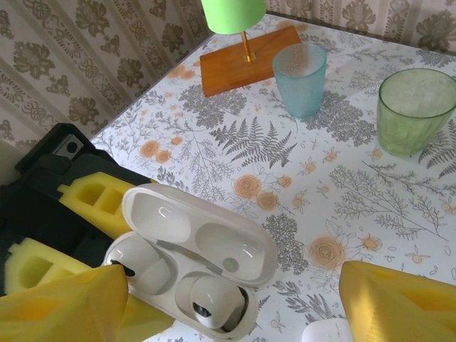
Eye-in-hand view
Measured horizontally, which side edge of the photo is a longer distance from the blue cup at (x=300, y=64): left or right? Answer: left
If the photo were flipped horizontally, which side would the white earbud at (x=147, y=272) be on, right or left? Answer: right
If a person has spotted the blue cup at (x=300, y=64), is looking leftward in the picture the right advice for finding the white earbud at (x=147, y=272)? Answer: yes
If the picture stays fixed, which way must the frame move to put the green cup at (x=417, y=97) in the centre, left or right? Answer: right
Suppose a leash fixed at the camera lets a toy go as far as the green cup at (x=417, y=97) at most. Could the toy get to the white earbud at (x=147, y=272)? Answer: yes
Which side of centre, right or left, is the only one the green cup at (x=417, y=97) is absent from? Answer: left
